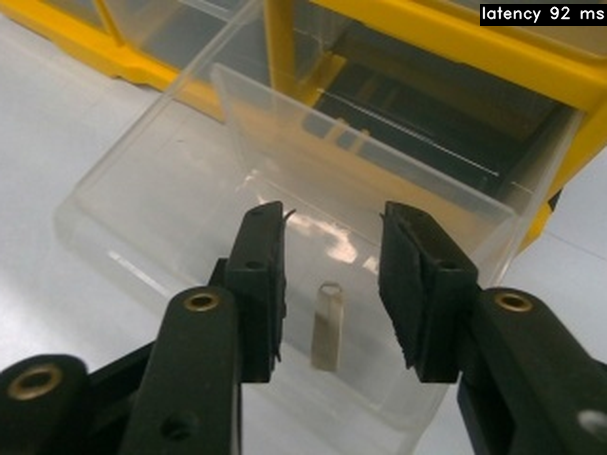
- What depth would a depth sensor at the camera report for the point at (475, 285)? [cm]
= 7.7
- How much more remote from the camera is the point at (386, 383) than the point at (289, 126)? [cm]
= 3.8
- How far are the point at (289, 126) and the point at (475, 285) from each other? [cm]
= 9.9
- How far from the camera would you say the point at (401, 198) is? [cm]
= 14.7
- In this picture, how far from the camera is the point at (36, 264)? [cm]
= 22.1
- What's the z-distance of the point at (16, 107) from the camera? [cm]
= 27.0
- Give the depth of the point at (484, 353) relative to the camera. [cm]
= 6.9
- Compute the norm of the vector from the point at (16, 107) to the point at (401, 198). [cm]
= 26.6
